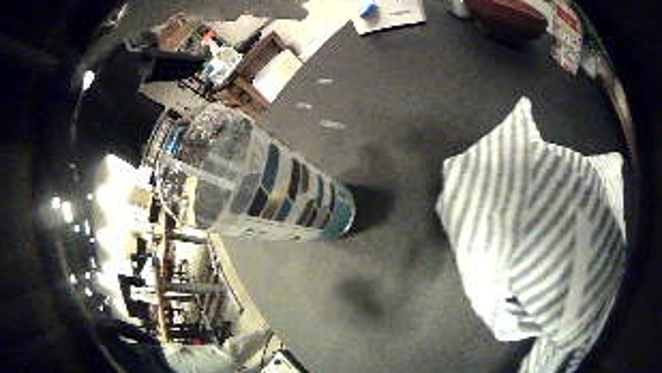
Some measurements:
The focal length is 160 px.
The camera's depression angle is 54 deg.
